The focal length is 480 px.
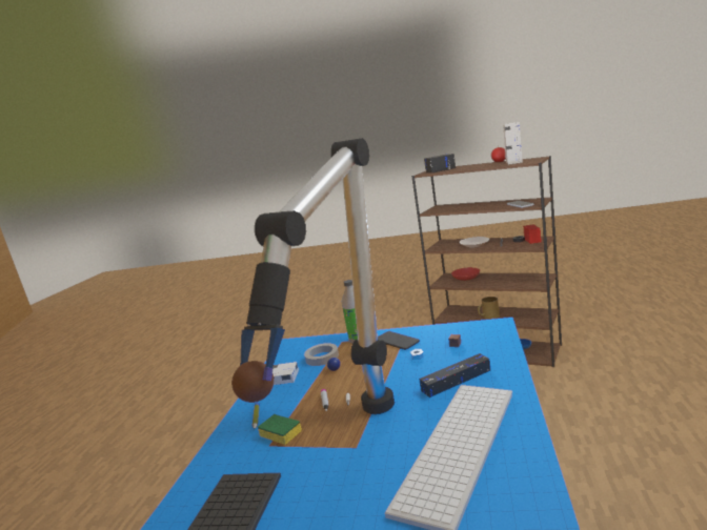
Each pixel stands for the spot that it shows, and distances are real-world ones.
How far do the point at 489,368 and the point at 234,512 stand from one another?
0.703 metres

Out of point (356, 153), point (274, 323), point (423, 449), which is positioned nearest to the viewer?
point (274, 323)

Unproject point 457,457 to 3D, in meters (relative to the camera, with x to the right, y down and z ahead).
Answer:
(0.206, 0.384, 0.947)

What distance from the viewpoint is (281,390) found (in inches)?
54.43

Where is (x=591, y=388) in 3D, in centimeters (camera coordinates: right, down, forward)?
(110.1, 57.2, 215.4)

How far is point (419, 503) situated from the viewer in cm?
85.5

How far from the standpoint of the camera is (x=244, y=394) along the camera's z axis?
770 millimetres

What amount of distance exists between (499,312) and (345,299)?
51.77 inches

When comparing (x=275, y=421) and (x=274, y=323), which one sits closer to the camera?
(x=274, y=323)

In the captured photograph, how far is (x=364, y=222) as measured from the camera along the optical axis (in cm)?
111.8

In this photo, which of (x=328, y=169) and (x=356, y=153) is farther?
(x=356, y=153)

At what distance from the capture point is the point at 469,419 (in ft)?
3.473

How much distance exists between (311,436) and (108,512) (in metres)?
1.365

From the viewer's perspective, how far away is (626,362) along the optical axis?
7.557 feet

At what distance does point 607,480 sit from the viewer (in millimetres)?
1631

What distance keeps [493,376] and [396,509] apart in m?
0.502

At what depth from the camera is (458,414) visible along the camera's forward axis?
1082mm

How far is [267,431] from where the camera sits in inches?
45.43

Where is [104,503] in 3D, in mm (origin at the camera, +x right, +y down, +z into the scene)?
(-1021, 981, 2068)

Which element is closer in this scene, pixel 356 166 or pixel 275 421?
pixel 356 166

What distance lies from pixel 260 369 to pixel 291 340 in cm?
94.5

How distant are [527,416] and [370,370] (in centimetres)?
37.3

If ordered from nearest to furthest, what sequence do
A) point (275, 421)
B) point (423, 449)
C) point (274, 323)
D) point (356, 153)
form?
point (274, 323), point (423, 449), point (356, 153), point (275, 421)
